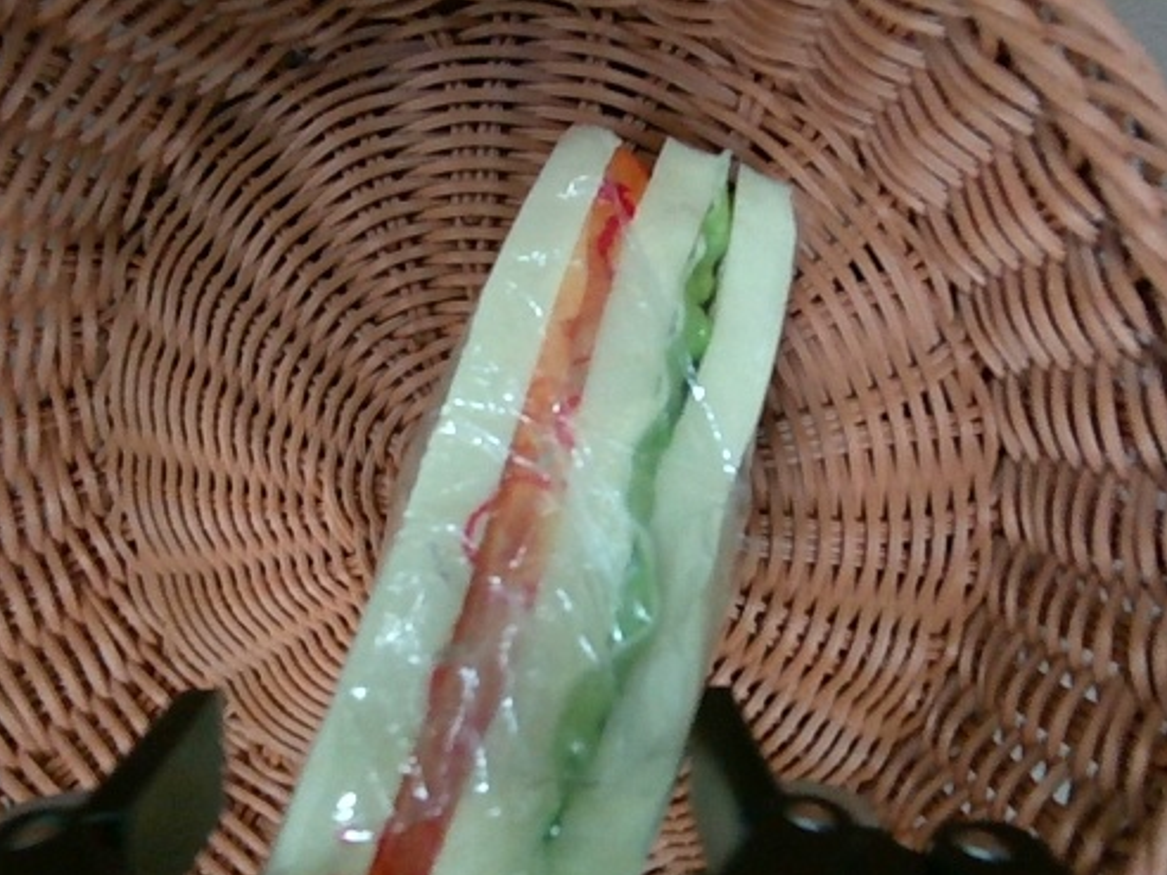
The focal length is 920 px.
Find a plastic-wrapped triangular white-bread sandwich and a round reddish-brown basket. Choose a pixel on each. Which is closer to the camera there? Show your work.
Plastic-wrapped triangular white-bread sandwich: pixel (496, 752), depth ≈ 11.9 cm
Round reddish-brown basket: pixel (212, 126), depth ≈ 21.1 cm
Depths: 11.9 < 21.1
Answer: plastic-wrapped triangular white-bread sandwich
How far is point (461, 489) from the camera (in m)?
0.136
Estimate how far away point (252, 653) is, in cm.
24.0
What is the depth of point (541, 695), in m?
0.123
